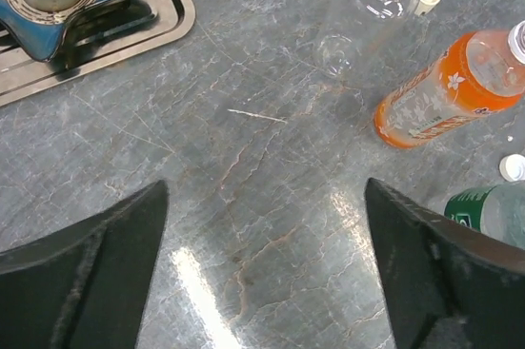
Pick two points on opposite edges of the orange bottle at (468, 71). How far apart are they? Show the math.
Actual size ≈ 6.0 cm
Endpoints: (456, 42), (486, 115)
Size in pixels = √((486 − 456)² + (115 − 42)²) = 79 px
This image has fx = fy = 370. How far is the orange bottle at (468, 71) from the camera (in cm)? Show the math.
Depth = focal length × actual size ÷ size in pixels = 370 × 6.0 ÷ 79 = 28.1 cm
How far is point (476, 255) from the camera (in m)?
0.07
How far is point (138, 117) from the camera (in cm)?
40.7
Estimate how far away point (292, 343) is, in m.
0.37
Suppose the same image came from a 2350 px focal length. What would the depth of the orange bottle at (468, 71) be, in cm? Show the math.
Depth = focal length × actual size ÷ size in pixels = 2350 × 6.0 ÷ 79 = 178.5 cm
